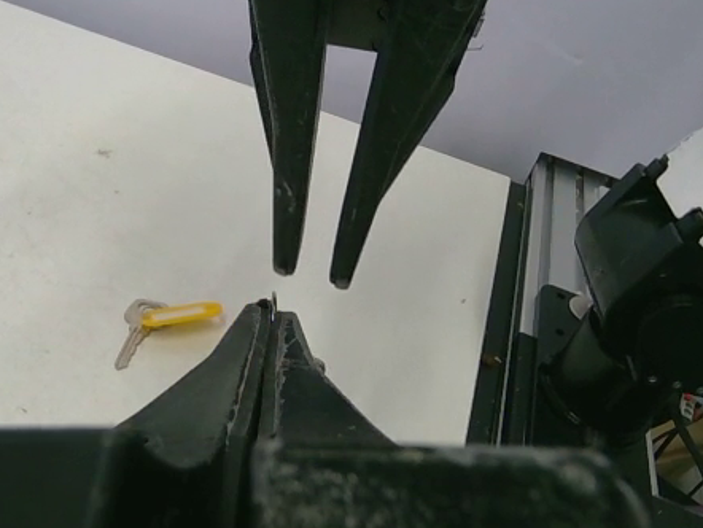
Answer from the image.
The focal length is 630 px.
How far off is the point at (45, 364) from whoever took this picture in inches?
About 12.9 in from the camera.

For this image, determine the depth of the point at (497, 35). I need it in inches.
Around 23.0 in.

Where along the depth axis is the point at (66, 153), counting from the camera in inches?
18.3 in or so.

